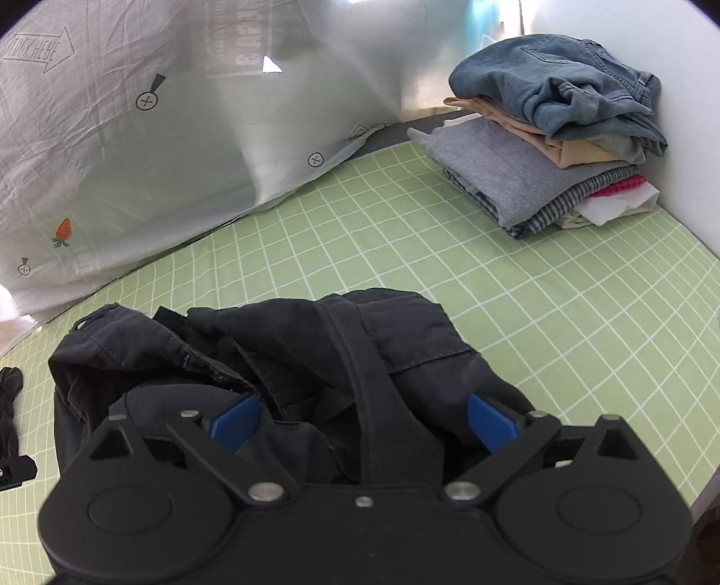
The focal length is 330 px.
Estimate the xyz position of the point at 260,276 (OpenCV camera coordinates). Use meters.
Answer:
(-0.141, -0.046, 0.428)

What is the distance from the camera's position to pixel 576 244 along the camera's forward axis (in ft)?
1.26

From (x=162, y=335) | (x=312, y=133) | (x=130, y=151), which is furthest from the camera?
(x=312, y=133)

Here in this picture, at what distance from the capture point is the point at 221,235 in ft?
1.66

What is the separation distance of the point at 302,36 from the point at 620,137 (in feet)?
1.44

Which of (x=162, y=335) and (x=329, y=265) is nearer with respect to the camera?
(x=162, y=335)

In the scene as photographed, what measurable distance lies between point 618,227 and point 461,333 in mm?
336

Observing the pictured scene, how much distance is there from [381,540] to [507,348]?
295 millimetres

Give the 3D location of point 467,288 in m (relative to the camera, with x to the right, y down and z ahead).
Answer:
(0.113, -0.026, 0.363)

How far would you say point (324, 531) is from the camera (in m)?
0.05

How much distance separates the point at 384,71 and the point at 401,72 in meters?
0.04

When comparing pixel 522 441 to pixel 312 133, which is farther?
pixel 312 133

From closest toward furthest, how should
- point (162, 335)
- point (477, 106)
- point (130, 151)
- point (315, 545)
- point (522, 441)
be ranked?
point (315, 545)
point (522, 441)
point (162, 335)
point (130, 151)
point (477, 106)

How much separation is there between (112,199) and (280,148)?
0.28m

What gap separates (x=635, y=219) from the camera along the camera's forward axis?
1.311 ft

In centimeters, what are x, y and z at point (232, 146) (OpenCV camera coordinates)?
(-20.2, -24.8, 42.9)

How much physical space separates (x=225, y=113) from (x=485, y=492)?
492 mm

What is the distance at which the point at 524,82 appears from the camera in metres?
0.29

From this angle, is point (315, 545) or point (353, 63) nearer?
point (315, 545)

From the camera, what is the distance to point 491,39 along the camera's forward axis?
1.550ft

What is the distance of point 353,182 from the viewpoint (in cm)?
54.5

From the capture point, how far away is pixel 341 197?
0.52 meters

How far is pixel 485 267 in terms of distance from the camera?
1.243 ft
